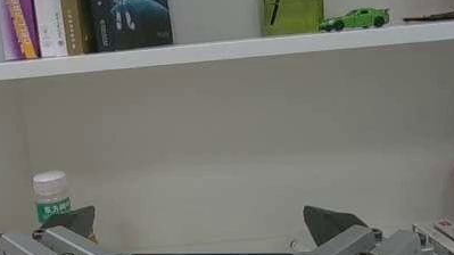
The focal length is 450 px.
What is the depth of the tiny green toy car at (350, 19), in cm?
49.8
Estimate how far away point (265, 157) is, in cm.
74.1
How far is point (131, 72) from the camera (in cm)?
64.9
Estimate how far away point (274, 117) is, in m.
0.730
